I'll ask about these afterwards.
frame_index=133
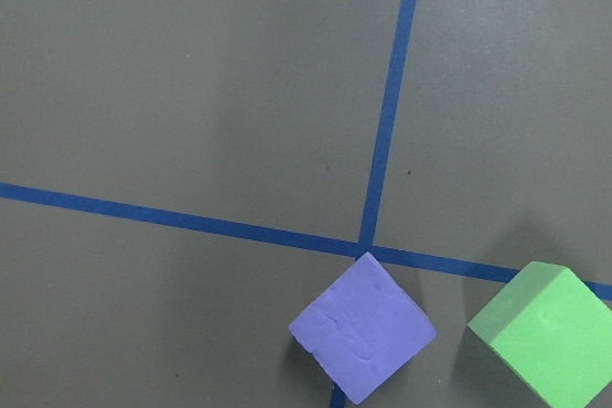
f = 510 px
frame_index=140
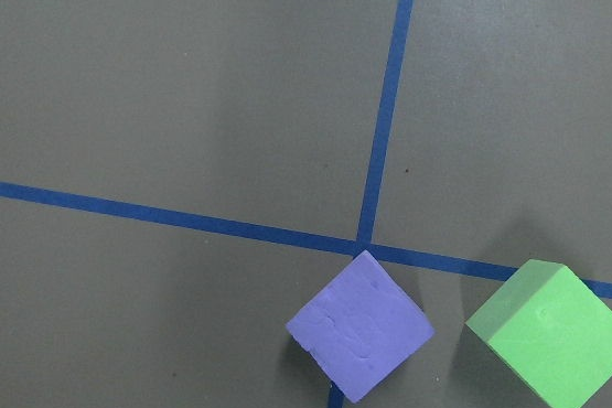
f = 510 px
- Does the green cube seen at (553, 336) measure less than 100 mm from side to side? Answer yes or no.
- yes
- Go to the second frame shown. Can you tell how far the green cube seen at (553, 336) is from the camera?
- The camera is 274 mm from the green cube seen at (553, 336).
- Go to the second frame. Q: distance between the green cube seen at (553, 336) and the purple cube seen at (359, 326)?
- Around 105 mm.
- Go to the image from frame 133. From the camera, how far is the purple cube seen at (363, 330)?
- Somewhere near 281 mm.
